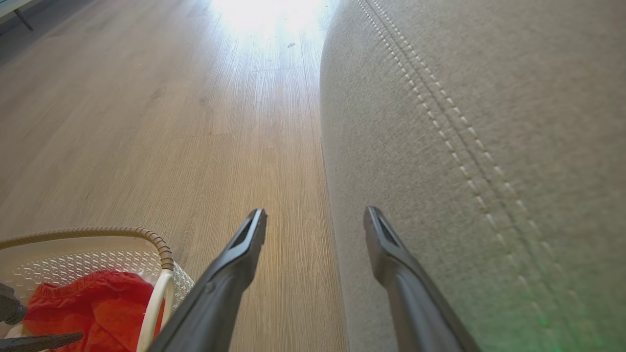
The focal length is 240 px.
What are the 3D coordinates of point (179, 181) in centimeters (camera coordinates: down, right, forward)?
(1.3, -28.7, 52.1)

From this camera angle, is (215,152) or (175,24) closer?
(215,152)

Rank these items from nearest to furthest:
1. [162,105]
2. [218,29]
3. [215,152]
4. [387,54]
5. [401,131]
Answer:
[401,131]
[387,54]
[215,152]
[162,105]
[218,29]

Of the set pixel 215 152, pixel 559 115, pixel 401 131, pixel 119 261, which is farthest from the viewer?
pixel 215 152

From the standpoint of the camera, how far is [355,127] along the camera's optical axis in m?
0.17

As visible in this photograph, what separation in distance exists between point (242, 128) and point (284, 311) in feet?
1.43

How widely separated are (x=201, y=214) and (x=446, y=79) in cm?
47.0

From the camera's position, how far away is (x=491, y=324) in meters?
0.07

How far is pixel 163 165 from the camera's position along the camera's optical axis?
55.4 centimetres

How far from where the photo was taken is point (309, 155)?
0.55 metres

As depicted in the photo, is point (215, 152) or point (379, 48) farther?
point (215, 152)

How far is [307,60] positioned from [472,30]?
776 mm

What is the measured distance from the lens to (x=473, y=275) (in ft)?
0.24

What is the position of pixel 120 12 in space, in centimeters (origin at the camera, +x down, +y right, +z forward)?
(-89.9, -106.3, 128.7)

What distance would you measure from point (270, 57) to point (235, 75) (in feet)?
0.48

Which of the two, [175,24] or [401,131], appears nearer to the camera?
[401,131]

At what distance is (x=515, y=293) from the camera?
0.06m

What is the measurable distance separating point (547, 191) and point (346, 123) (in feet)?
0.45

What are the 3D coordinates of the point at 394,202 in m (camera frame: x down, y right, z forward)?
(0.013, 0.039, 0.115)

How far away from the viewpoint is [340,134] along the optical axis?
20.6 cm

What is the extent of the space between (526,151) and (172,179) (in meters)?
0.59

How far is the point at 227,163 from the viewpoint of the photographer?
0.55 meters

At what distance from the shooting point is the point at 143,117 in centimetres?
67.7
